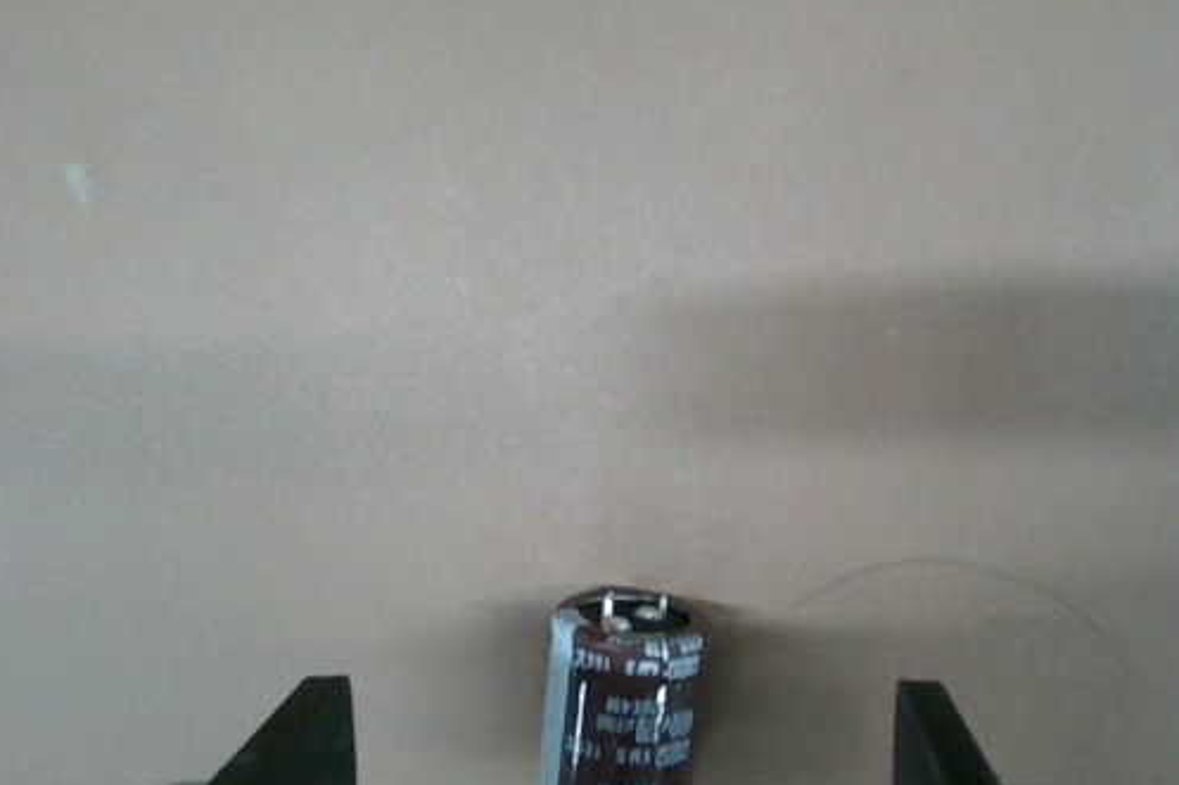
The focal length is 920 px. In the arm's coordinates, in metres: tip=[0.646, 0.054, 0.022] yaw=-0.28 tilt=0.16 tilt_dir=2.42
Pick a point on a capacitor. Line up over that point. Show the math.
Capacitor: pixel (620, 752)
Where the gripper would land: (623, 730)
Error right in the picture ≈ 0.000 m
Error up in the picture ≈ -0.003 m
Picture right, in the arm's axes = (cos(yaw), sin(yaw)) = (cos(-0.28), sin(-0.28)) = (0.961, -0.276)
Picture up, in the arm's axes = (-sin(yaw), cos(yaw)) = (0.276, 0.961)
Move = error right * picture right + error up * picture up = 0.000 * (0.961, -0.276) + (-0.003) * (0.276, 0.961) = (-0.001, -0.003) m
Target = tip + move = (0.646, 0.054) + (-0.001, -0.003) = (0.645, 0.051) m
Distance to move = sqrt((-0.001)^2 + (-0.003)^2) = 0.003 m
Lined up already (within 0.02 m)? 0.003 < 0.02, so yes
